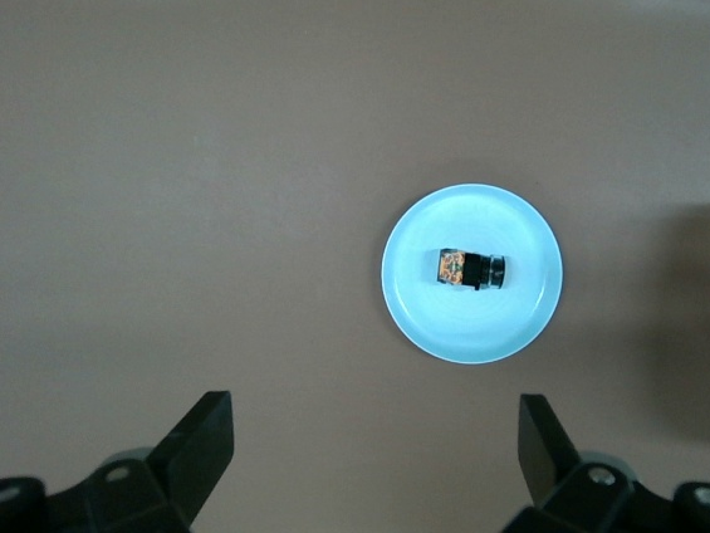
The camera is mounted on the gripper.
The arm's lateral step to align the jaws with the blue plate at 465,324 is 73 mm right.
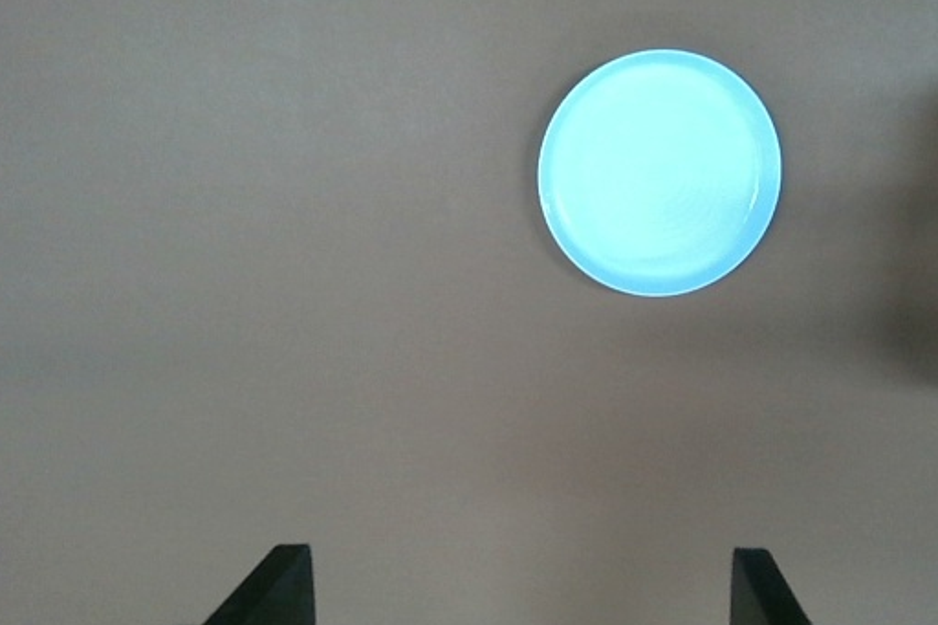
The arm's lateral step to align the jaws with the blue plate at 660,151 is 83 mm right.
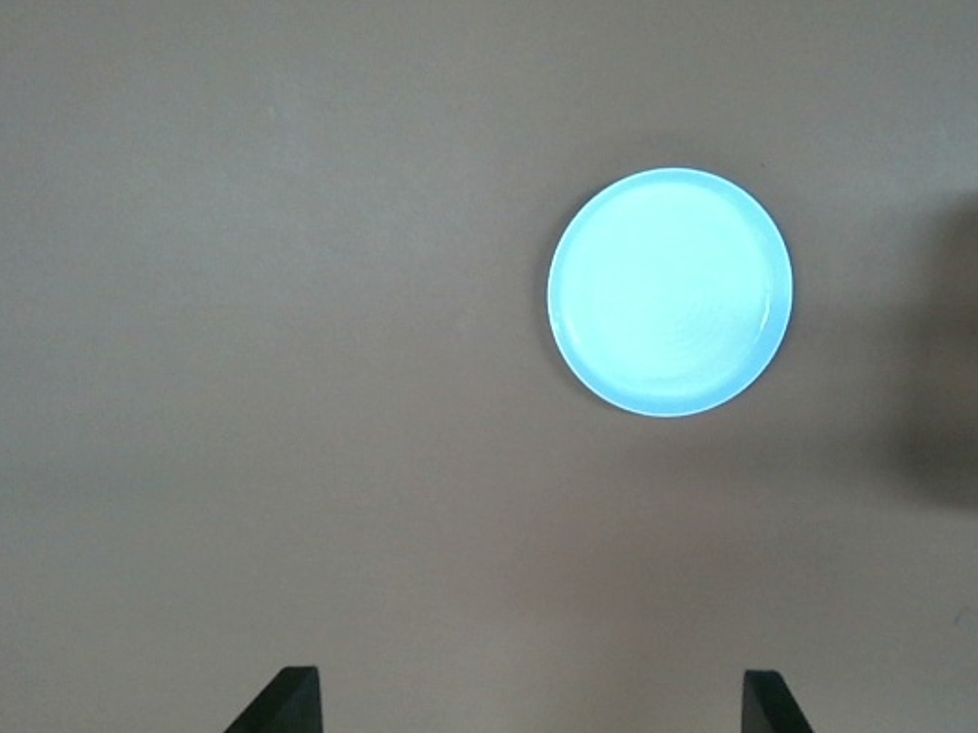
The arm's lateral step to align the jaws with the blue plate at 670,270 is 83 mm right.
